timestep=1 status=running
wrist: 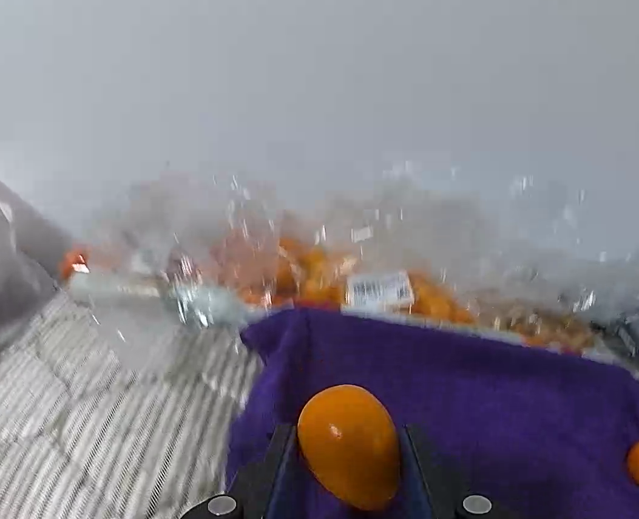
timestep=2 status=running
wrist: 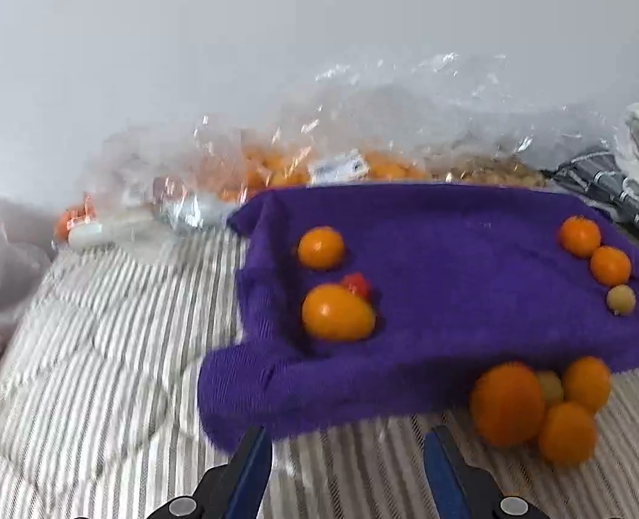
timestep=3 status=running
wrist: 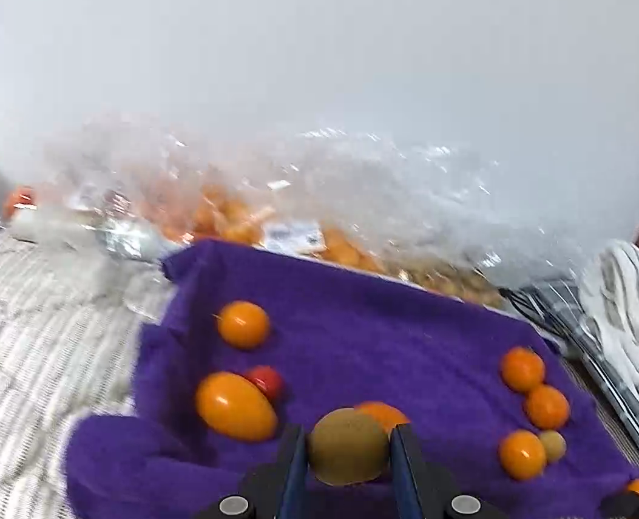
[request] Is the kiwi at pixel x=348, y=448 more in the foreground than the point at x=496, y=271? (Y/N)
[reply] Y.
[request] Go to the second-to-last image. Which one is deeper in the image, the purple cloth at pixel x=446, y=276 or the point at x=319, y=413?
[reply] The purple cloth at pixel x=446, y=276.
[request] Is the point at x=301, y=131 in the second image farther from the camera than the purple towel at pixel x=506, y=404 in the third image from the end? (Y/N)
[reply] Y.
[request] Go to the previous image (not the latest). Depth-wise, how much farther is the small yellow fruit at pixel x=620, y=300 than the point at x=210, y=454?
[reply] Approx. 0.058 m.
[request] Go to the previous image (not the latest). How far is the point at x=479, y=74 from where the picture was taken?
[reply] Approx. 0.372 m.
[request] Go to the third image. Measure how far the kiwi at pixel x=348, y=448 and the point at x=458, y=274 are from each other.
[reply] Approx. 0.349 m.
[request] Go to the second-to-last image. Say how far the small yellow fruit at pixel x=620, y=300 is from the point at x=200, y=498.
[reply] Approx. 0.301 m.
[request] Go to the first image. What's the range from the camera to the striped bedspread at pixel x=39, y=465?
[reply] Approx. 0.147 m.
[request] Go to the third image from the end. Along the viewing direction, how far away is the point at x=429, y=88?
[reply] Approx. 0.353 m.
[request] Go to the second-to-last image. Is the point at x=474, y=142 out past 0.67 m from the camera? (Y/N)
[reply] N.
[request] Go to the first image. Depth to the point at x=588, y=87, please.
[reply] Approx. 0.329 m.
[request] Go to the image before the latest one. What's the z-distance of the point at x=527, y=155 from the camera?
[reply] Approx. 0.420 m.
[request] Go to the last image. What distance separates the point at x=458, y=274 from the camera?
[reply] Approx. 0.413 m.
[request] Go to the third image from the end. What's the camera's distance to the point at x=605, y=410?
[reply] Approx. 0.243 m.
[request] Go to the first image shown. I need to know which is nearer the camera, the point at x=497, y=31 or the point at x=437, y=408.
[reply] The point at x=437, y=408.
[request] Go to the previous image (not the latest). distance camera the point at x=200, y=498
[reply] Approx. 0.071 m.
